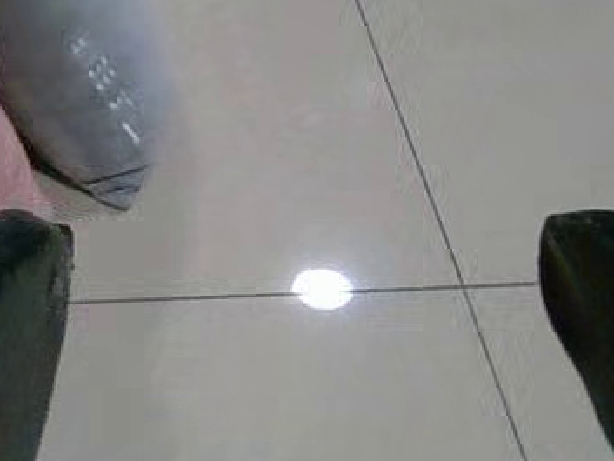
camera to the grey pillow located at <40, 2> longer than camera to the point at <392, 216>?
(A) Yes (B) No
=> (B) No
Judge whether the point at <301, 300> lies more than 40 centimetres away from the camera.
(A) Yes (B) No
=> (A) Yes
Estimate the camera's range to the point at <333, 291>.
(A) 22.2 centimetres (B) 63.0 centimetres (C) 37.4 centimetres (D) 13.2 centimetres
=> (B) 63.0 centimetres
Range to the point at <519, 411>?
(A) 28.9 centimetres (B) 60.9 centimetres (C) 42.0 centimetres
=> (B) 60.9 centimetres
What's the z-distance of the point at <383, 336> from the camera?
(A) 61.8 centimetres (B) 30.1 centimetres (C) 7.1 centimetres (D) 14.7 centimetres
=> (A) 61.8 centimetres
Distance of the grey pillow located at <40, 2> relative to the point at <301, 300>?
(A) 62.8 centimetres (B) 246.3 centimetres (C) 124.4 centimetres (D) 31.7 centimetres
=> (D) 31.7 centimetres
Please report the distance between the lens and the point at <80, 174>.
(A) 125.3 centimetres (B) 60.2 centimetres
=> (B) 60.2 centimetres
